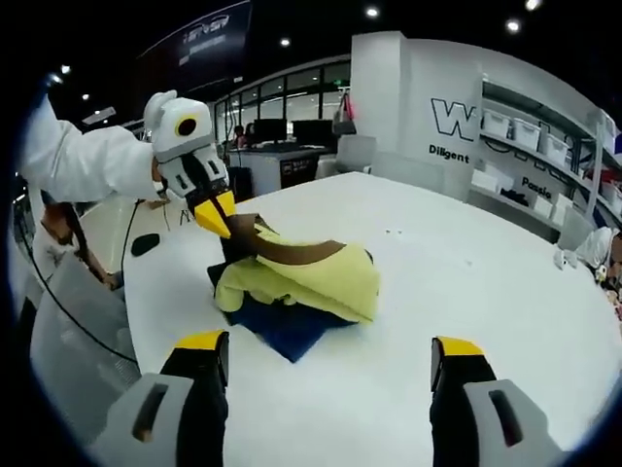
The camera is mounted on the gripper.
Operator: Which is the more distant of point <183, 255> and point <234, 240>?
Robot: point <183, 255>
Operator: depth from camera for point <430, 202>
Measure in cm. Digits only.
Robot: 68.6
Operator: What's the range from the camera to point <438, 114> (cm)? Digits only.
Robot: 160.0
